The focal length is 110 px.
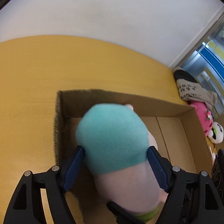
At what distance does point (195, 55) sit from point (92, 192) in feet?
4.009

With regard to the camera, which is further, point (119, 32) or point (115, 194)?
point (119, 32)

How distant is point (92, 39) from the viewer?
509 mm

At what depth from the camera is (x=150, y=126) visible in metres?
0.292

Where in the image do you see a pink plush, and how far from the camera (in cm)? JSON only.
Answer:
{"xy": [203, 113], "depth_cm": 42.1}

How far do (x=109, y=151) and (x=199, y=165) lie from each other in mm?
425

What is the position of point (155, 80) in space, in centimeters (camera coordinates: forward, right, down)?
(49.1, 21.7, -16.4)

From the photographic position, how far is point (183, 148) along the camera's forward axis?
1.018 feet

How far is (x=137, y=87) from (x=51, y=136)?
321 millimetres

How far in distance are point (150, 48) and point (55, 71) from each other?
0.691 m

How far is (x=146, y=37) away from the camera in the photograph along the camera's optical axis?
57.1cm

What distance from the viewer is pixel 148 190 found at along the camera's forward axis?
3.92 inches

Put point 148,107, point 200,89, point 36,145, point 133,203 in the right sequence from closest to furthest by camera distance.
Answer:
point 133,203
point 36,145
point 148,107
point 200,89

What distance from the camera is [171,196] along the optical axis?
0.040 meters

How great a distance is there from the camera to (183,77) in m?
0.645

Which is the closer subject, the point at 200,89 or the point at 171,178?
the point at 171,178

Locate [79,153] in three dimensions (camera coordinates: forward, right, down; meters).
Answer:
(0.099, -0.034, 0.041)

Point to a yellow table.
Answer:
[22,86]

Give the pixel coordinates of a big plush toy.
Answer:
(112,135)

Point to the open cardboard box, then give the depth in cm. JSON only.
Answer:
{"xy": [117, 96], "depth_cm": 19.3}

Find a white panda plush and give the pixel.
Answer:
[217, 133]

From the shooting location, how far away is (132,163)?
10.8cm
